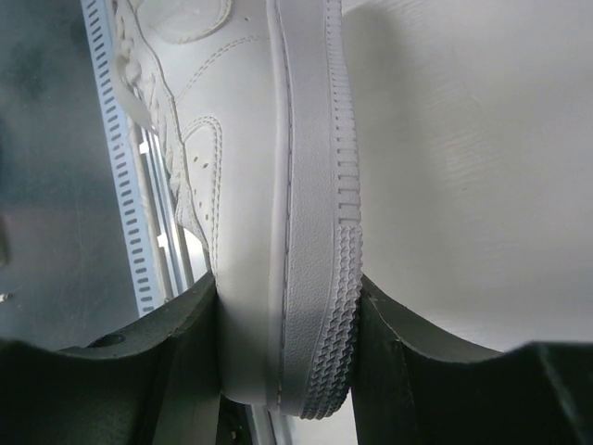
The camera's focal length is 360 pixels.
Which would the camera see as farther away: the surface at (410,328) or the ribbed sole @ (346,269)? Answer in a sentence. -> Ranking the surface at (410,328) and the ribbed sole @ (346,269) by depth, the farther comes out as the ribbed sole @ (346,269).
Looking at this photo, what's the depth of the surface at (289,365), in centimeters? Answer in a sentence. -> The z-distance from the camera to the surface at (289,365) is 10.7 centimeters.
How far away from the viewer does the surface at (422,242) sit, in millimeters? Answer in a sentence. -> The surface at (422,242) has a depth from the camera of 263 millimeters.
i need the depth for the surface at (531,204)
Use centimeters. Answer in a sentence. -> In camera coordinates, the surface at (531,204) has a depth of 23.1 centimeters.
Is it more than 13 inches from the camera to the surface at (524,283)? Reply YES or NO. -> NO
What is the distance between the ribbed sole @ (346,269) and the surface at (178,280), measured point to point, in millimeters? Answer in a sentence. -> As the crow flies, the ribbed sole @ (346,269) to the surface at (178,280) is 306 millimeters.
